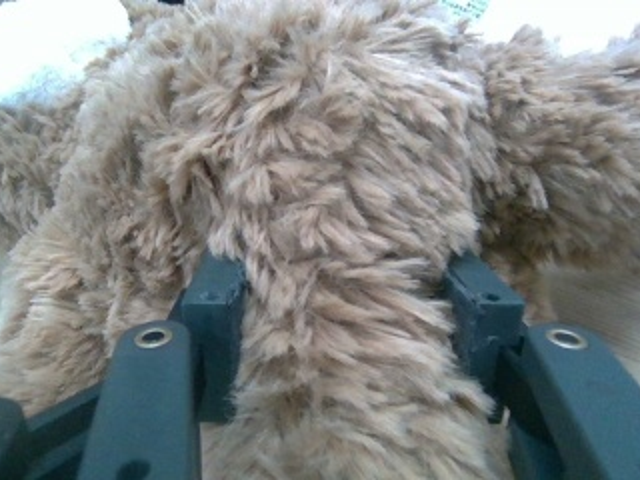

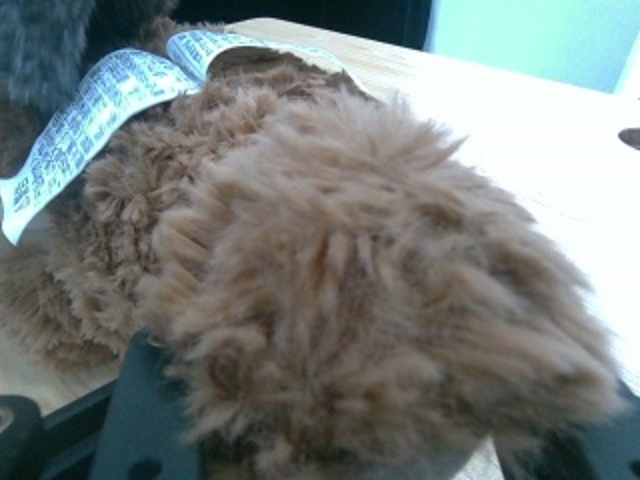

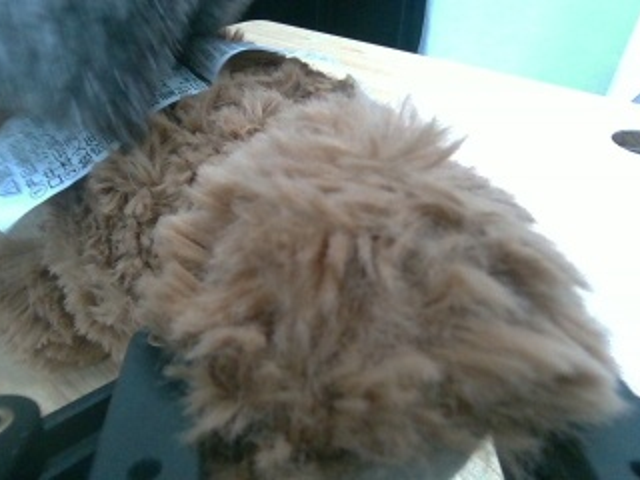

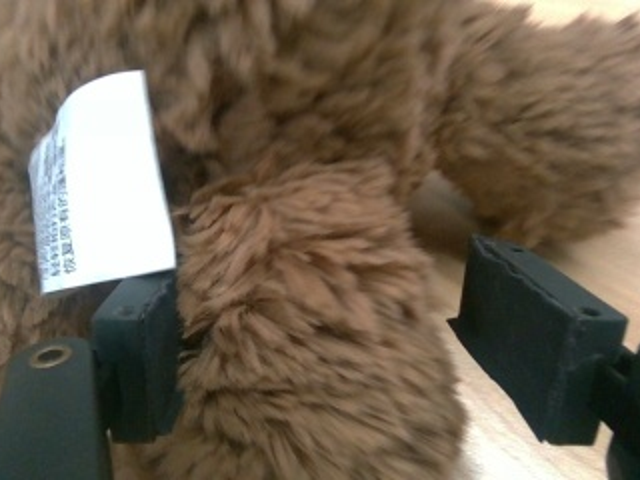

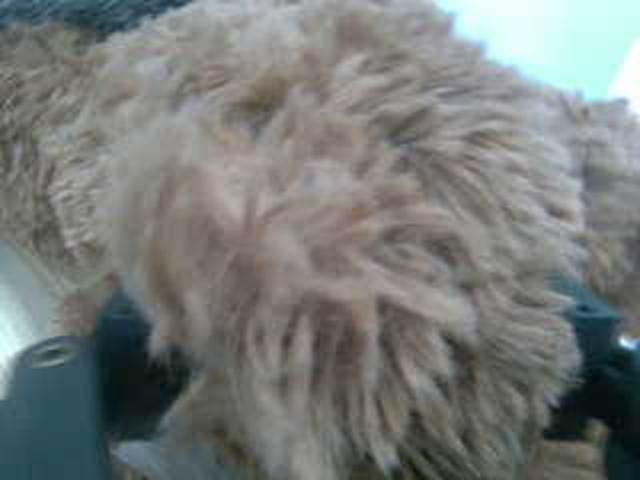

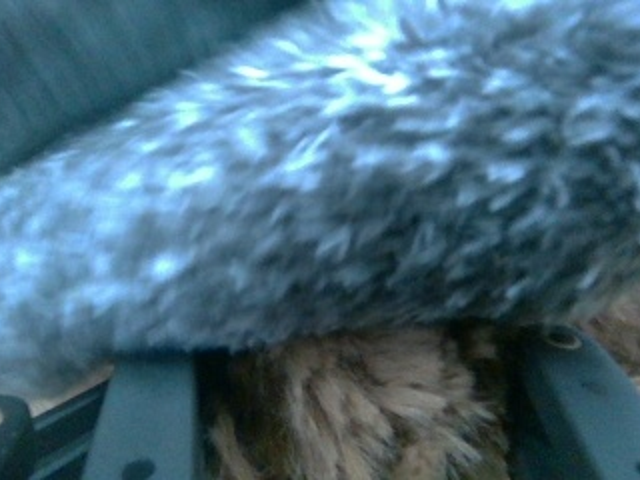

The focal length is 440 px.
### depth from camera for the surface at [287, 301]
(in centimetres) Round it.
6

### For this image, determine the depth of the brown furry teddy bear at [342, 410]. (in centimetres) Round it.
7

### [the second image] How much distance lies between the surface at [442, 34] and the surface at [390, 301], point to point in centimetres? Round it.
184

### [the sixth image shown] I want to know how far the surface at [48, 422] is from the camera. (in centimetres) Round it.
6

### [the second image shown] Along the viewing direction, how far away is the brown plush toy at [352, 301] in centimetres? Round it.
6

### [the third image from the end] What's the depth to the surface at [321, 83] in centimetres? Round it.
11

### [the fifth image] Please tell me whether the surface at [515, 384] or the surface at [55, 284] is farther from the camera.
surface at [55, 284]

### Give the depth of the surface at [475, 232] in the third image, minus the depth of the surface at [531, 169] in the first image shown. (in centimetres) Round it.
-3

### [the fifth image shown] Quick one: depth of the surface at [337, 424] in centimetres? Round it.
6

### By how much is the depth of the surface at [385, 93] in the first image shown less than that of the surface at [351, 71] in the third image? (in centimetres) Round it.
39

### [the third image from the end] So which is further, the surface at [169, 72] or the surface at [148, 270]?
surface at [169, 72]

